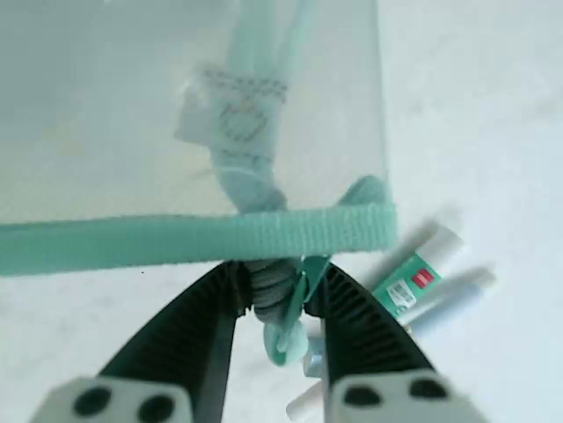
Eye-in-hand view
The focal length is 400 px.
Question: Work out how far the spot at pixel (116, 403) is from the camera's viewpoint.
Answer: Around 7.2 centimeters.

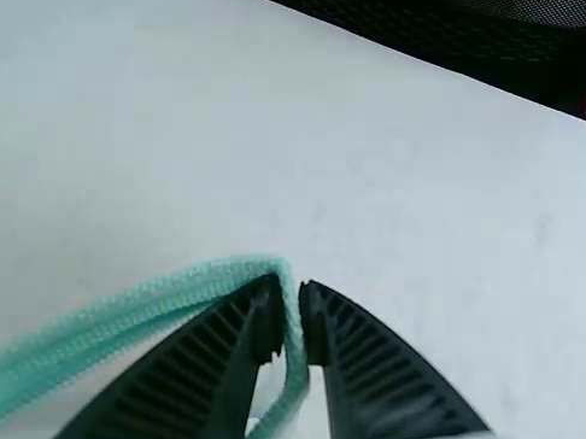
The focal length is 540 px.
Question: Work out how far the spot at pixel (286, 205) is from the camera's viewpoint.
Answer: Around 31.5 centimeters.

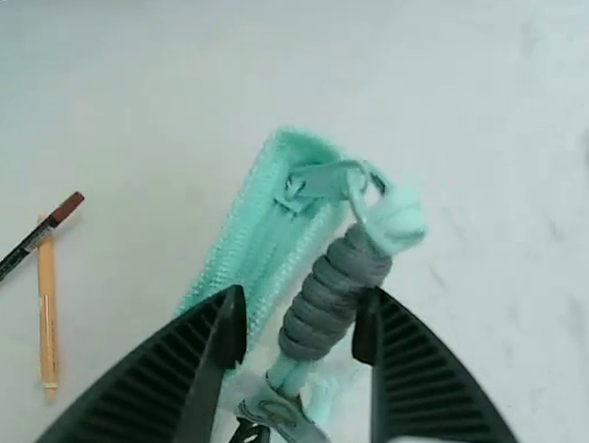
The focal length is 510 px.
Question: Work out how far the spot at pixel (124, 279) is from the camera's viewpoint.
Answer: Around 38.4 centimeters.

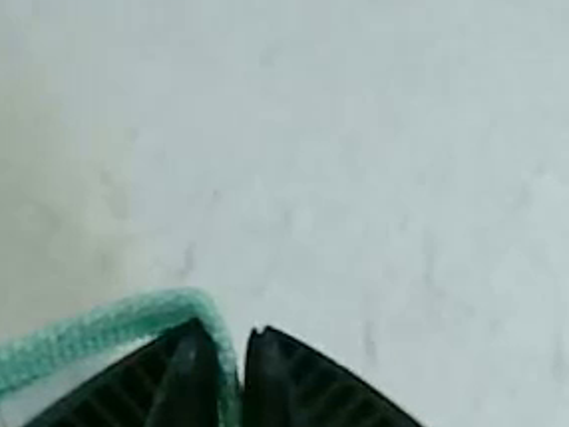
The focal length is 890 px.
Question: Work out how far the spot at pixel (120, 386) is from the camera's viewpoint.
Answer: Around 12.2 centimeters.

